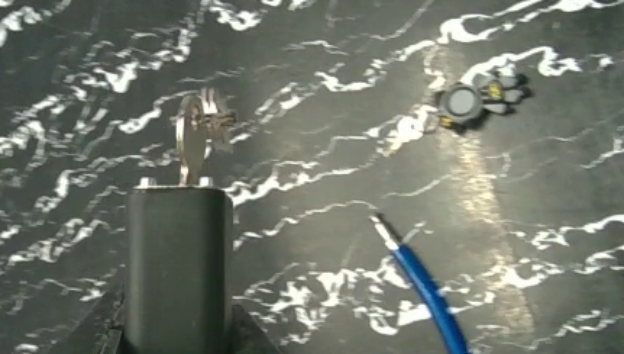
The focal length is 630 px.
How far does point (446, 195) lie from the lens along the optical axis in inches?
19.10

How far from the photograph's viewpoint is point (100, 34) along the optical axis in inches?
25.73

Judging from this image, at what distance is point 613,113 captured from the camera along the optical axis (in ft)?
1.467

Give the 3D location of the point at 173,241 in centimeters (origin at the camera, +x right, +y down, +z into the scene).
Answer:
(-2.3, 1.0, 10.0)

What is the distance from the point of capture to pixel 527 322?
45.4 centimetres

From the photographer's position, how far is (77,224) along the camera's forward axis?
0.648 m

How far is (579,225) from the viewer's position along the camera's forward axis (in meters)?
0.448

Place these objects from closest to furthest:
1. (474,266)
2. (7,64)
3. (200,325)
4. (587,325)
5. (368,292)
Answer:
1. (200,325)
2. (587,325)
3. (474,266)
4. (368,292)
5. (7,64)

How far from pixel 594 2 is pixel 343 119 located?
0.181 metres

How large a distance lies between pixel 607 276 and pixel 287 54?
0.292 meters

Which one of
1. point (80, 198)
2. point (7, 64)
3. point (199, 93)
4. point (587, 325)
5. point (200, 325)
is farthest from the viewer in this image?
point (7, 64)

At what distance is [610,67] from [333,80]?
190 mm

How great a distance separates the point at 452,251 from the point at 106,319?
0.390 m

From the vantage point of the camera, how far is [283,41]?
21.89 inches

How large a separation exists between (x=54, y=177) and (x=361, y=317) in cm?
38.2

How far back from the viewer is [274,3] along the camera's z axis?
1.848 ft

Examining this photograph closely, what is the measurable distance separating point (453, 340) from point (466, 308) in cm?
2.5

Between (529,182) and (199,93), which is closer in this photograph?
(529,182)

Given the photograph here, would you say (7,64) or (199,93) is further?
(7,64)

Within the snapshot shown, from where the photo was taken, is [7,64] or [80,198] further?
[7,64]

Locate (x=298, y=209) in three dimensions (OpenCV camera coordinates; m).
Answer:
(-0.013, 0.028, 0.535)

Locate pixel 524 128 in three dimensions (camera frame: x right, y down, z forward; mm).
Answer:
(141, -31, 468)

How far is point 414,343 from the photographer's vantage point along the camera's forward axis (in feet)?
1.586
